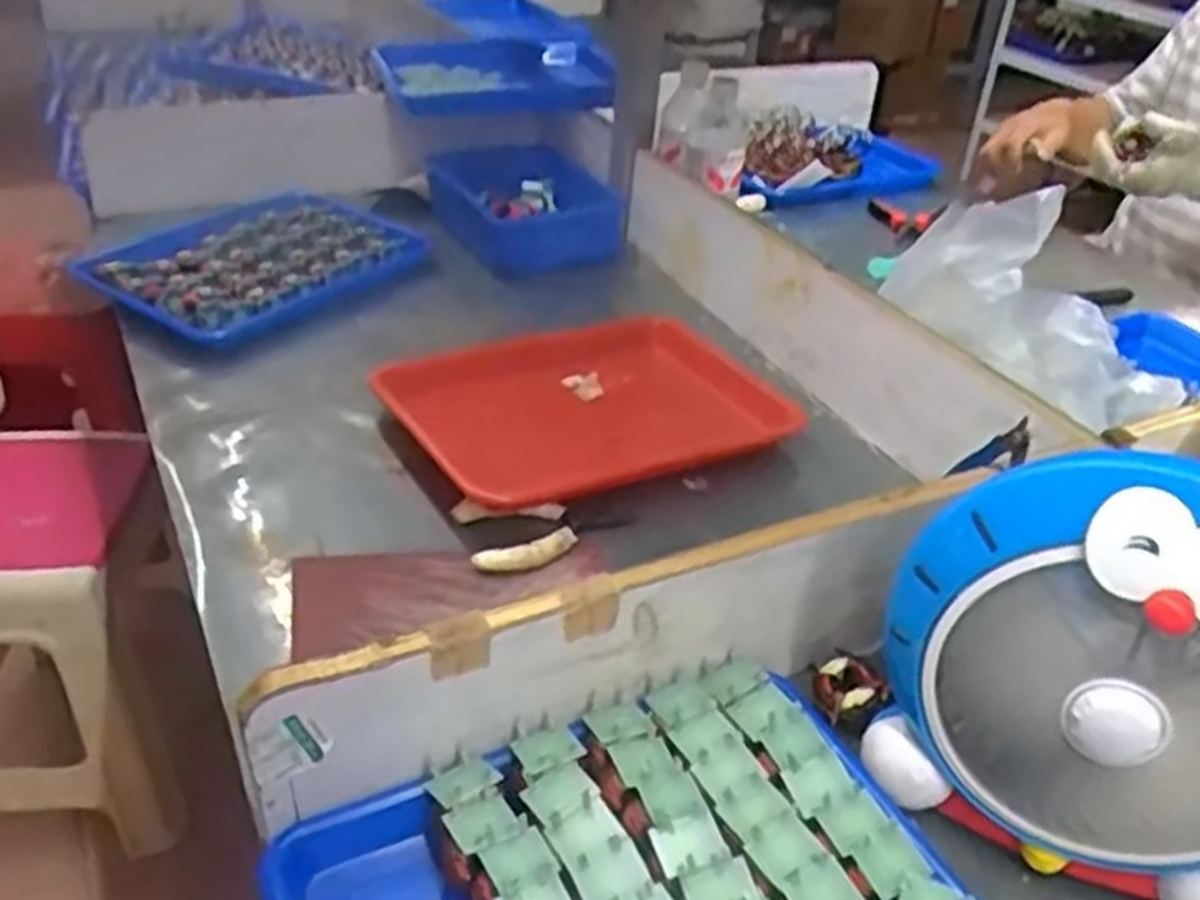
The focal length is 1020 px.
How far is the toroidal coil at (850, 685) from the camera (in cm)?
66.9
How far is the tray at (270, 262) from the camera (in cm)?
113.8
